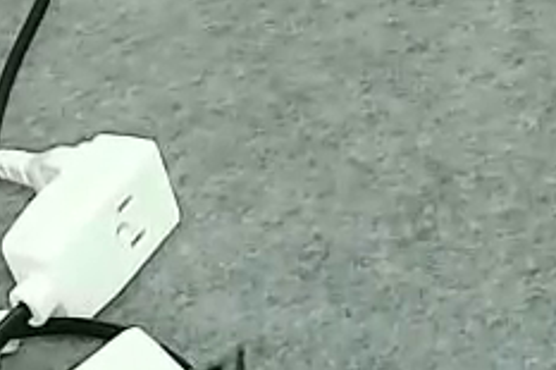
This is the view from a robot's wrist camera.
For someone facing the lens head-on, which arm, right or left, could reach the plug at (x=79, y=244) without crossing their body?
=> Right.
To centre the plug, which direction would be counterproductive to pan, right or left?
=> Right.
